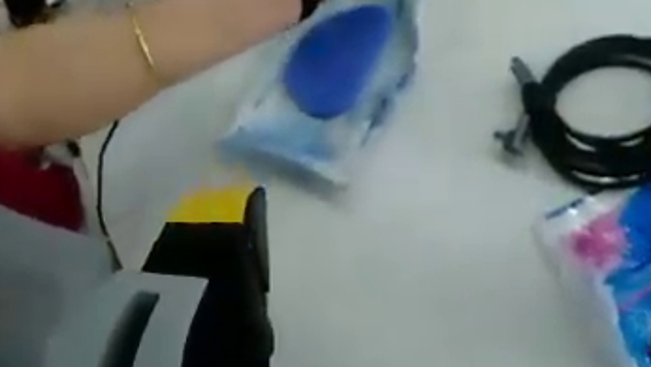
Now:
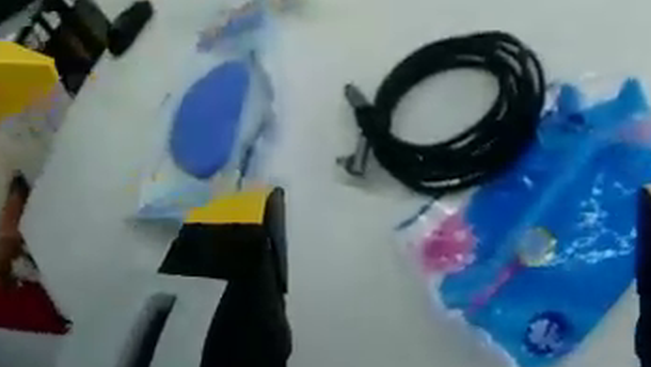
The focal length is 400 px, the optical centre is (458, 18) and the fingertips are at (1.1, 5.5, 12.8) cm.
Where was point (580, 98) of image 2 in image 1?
out of view
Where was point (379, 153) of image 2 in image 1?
[536, 135]
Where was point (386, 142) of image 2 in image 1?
[551, 125]
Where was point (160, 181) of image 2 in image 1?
[264, 110]
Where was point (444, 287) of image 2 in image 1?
[589, 286]
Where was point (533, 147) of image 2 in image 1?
out of view
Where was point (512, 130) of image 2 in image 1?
out of view
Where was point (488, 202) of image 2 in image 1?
[644, 208]
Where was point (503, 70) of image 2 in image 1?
out of view
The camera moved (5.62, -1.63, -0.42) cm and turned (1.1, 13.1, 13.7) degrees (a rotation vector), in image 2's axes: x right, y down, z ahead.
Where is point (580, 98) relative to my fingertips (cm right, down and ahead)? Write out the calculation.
Match in image 1: out of view, so can't triangulate
Depth ≈ 20.3 cm
Right of the camera ≈ 6.5 cm
Down from the camera ≈ 4.3 cm
Offset = (right, down, depth) − fingertips = (6.5, 4.3, 20.3) − (1.1, 5.5, 12.8) = (5.4, -1.2, 7.5) cm
Is that point where the fingertips would close? no
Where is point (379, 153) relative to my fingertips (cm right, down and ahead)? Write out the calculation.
Match in image 1: (536, 135)
Lens distortion: too large to triangulate
Depth ≈ 21.6 cm
Right of the camera ≈ -4.5 cm
Down from the camera ≈ 7.7 cm
Offset = (right, down, depth) − fingertips = (-4.5, 7.7, 21.6) − (1.1, 5.5, 12.8) = (-5.6, 2.2, 8.8) cm
Is that point where the fingertips would close? no
